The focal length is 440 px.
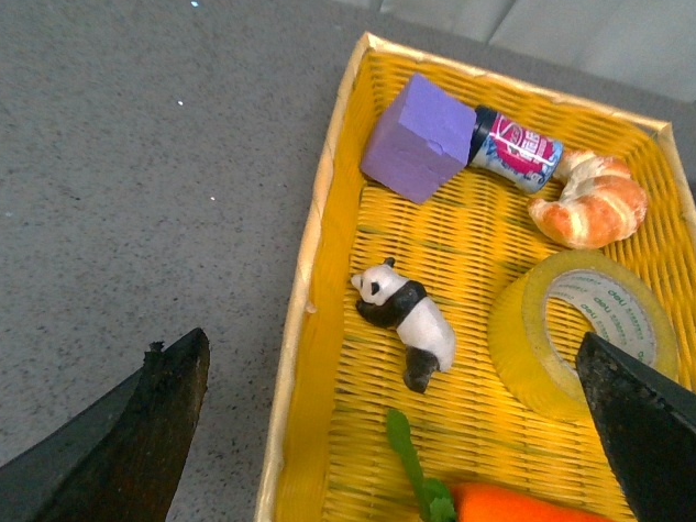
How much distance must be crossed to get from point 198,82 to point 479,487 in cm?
36.8

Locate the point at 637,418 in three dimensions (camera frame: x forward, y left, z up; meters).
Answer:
(0.082, -0.055, -0.030)

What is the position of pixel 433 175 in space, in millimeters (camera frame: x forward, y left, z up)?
(320, -62, 62)

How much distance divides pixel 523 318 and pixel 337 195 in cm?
14.3

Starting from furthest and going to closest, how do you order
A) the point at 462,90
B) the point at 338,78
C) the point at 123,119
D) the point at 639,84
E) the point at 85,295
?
the point at 639,84 > the point at 338,78 > the point at 462,90 > the point at 123,119 > the point at 85,295

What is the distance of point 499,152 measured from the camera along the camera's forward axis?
1.148ft

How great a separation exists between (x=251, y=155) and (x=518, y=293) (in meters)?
0.23

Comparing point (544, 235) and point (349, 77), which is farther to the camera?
point (544, 235)

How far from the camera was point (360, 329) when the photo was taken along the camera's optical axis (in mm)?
296

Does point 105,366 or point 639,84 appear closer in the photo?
point 105,366

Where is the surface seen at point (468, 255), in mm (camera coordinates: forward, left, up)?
(348, -96, 4)

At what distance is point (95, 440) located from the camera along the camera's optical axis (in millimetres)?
65

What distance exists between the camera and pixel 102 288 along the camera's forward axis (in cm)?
28.1

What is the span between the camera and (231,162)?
345mm

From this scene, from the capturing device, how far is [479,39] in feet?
1.59

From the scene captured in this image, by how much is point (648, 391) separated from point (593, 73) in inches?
21.34

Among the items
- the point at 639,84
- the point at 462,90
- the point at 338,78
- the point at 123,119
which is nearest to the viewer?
the point at 123,119

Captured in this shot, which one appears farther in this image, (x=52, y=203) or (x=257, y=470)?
(x=52, y=203)

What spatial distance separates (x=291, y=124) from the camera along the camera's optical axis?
37.4cm

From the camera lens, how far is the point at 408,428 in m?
0.25

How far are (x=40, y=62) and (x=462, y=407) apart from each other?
41.7 cm

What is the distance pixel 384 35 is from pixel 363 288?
1.005 feet

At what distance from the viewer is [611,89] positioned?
1.643 feet
